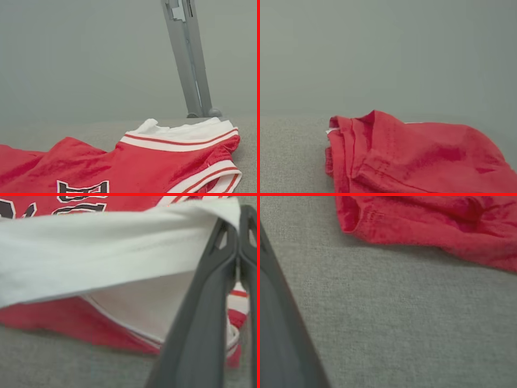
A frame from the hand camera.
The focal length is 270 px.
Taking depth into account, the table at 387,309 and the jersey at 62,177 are 0.33 m apart.
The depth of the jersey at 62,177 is 0.27 m.
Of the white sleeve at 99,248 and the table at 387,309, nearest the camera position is the white sleeve.
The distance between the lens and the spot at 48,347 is 0.16 m.
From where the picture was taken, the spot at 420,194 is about 0.21 m away.
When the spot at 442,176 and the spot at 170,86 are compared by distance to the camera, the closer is the spot at 442,176.
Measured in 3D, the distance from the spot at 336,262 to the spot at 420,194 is 0.08 m.
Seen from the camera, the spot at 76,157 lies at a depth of 0.28 m.
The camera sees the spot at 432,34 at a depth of 0.60 m.
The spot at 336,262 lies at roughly 0.21 m from the camera.
